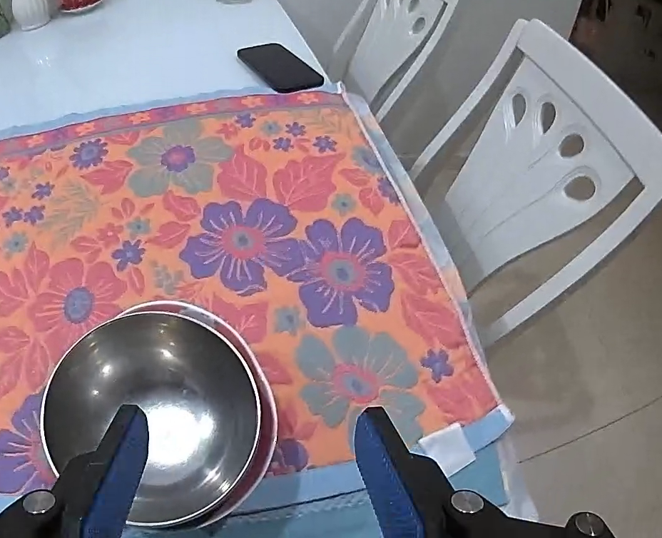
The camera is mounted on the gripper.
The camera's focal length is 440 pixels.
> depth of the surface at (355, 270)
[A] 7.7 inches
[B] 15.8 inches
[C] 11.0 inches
B
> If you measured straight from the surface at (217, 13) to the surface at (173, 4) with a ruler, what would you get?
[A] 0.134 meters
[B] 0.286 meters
A
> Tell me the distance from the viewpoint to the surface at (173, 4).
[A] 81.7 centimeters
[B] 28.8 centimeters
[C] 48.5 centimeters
A
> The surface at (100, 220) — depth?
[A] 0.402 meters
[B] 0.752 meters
A
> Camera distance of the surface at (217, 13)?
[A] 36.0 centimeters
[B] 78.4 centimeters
B
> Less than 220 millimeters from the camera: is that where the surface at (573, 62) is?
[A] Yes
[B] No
B
